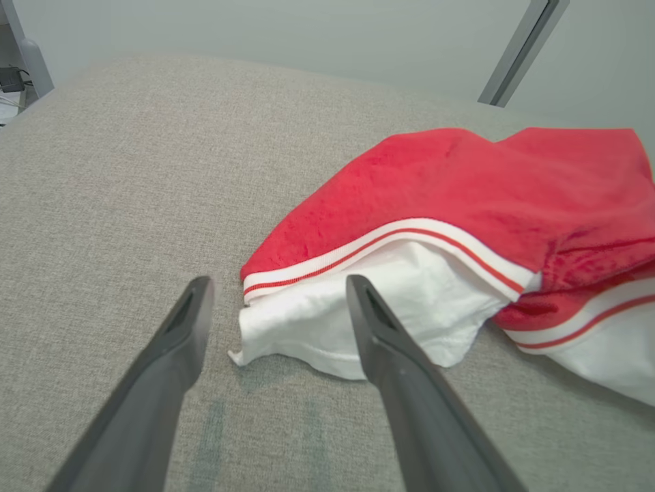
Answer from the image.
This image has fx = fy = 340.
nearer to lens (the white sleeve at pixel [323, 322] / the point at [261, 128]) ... white sleeve at pixel [323, 322]
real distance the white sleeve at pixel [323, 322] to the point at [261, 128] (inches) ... 8.2
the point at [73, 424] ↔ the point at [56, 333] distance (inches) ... 1.9
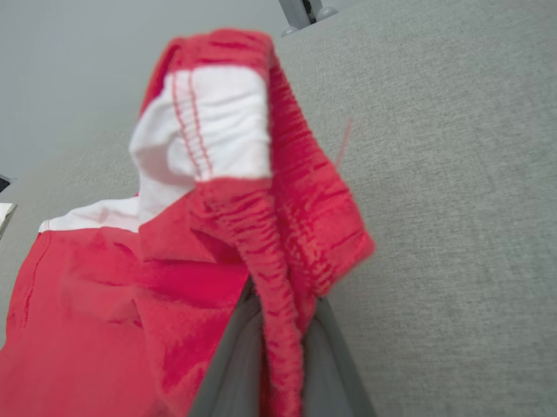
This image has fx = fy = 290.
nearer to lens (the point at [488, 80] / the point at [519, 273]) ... point at [519, 273]
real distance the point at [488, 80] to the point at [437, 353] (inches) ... 5.5
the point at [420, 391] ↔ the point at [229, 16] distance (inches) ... 22.6
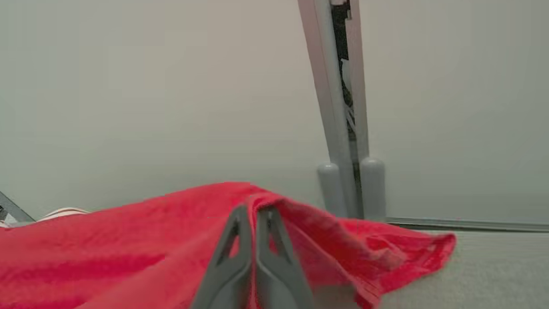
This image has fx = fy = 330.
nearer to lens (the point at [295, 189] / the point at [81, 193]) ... point at [295, 189]
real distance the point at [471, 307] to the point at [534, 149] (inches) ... 11.0
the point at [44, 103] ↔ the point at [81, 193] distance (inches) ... 10.1
